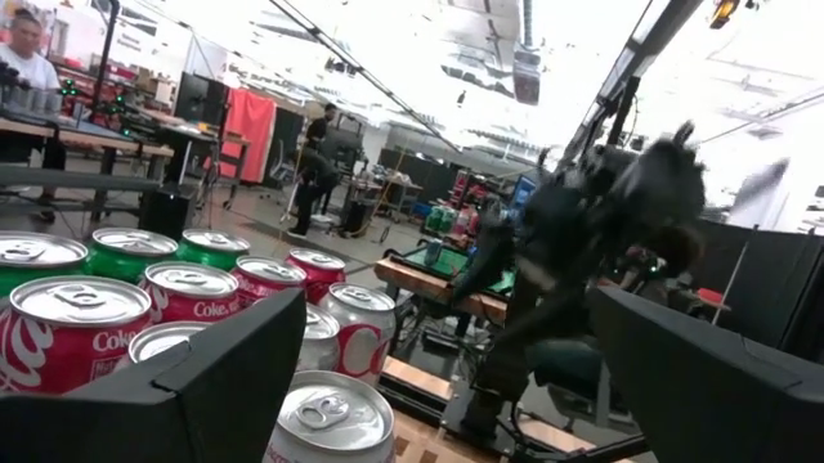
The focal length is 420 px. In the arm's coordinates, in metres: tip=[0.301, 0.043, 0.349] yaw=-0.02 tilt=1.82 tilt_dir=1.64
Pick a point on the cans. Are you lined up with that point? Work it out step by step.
Cans: pixel (330, 417)
Where the gripper would land if it went straight down: below the image
Error right in the image ≈ -0.024 m
Error up in the image ≈ 0.056 m
Image right, in the arm's axes = (cos(yaw), sin(yaw)) = (cos(-0.02), sin(-0.02)) = (1.000, -0.020)
Image up, in the arm's axes = (-sin(yaw), cos(yaw)) = (0.020, 1.000)
Move = error right × image right + error up × image up = -0.024 × (1.000, -0.020) + 0.056 × (0.020, 1.000) = (-0.023, 0.056) m
Target = tip + move = (0.301, 0.043) + (-0.023, 0.056) = (0.278, 0.099) m
Distance to move = √((-0.023)² + 0.056²) = 0.061 m
Lined up (within 0.02 m)? 0.061 ≥ 0.02, so no
